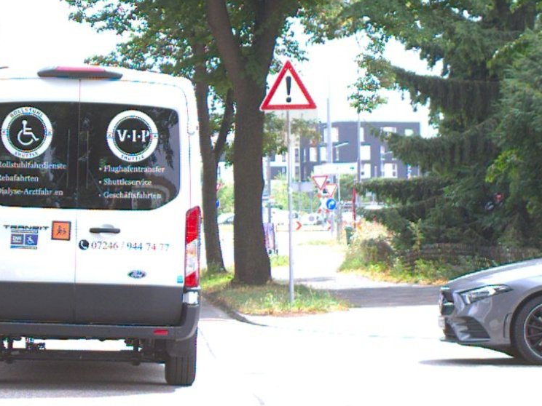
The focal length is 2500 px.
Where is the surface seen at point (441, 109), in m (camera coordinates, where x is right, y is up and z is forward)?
(4.78, 2.62, 70.62)

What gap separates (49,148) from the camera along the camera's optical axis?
1877 cm

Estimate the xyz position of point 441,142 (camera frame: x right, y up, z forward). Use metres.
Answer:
(4.57, 1.63, 67.31)

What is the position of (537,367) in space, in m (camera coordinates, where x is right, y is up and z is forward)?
(2.43, -1.49, 22.97)

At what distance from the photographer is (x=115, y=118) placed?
18830 millimetres

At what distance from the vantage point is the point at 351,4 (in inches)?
1972

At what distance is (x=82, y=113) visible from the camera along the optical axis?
18.8 m

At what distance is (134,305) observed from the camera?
1869 centimetres

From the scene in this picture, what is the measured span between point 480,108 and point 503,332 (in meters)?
46.2

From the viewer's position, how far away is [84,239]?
18742 millimetres

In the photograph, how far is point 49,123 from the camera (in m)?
18.8

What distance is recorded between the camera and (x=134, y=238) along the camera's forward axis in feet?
61.6

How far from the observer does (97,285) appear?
18701 millimetres
